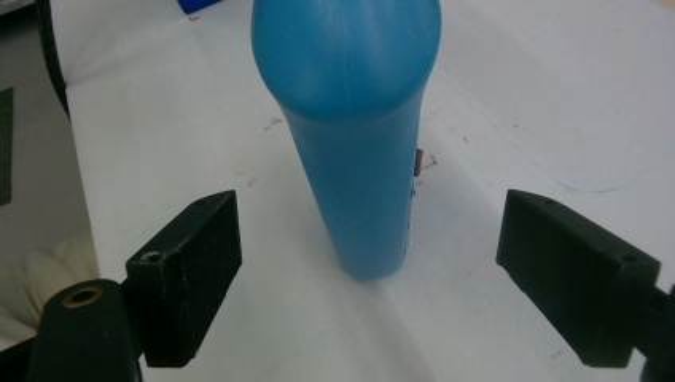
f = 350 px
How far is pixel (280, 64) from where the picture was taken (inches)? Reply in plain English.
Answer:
From the viewpoint of this photo, pixel (280, 64) is 3.2 inches away.
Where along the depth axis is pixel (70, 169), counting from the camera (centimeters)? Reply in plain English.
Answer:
Pixel (70, 169) lies at roughly 115.0 centimeters from the camera.
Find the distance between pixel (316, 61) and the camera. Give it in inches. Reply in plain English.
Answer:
The distance between the lens and pixel (316, 61) is 3.1 inches.
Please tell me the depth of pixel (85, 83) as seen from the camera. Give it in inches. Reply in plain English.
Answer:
The estimated depth of pixel (85, 83) from the camera is 13.4 inches.
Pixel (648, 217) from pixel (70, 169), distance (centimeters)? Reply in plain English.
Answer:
The vector from pixel (648, 217) to pixel (70, 169) has a length of 143.6 centimeters.
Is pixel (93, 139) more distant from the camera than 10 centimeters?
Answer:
Yep.
